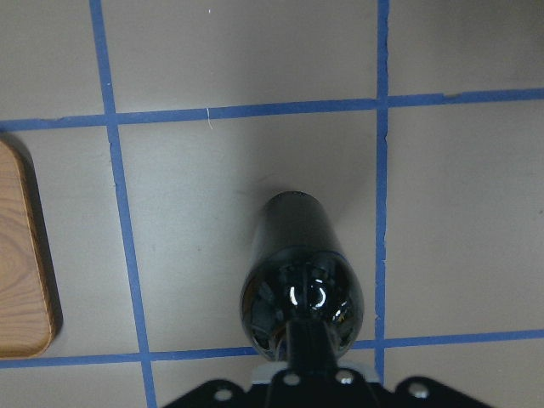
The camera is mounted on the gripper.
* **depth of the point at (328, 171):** 360 millimeters
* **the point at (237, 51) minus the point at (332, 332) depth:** 160 millimeters
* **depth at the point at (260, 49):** 336 millimeters
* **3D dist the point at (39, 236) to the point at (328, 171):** 279 millimeters
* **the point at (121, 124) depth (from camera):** 350 millimeters
